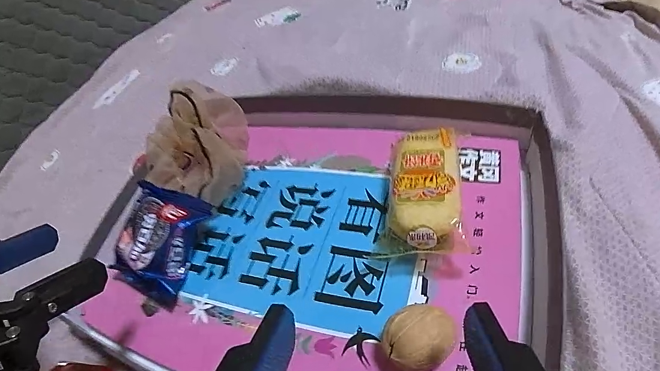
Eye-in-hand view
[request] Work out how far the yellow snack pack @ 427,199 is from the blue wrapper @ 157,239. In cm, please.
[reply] 17.1 cm.
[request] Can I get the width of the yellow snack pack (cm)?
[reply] 3.8 cm.
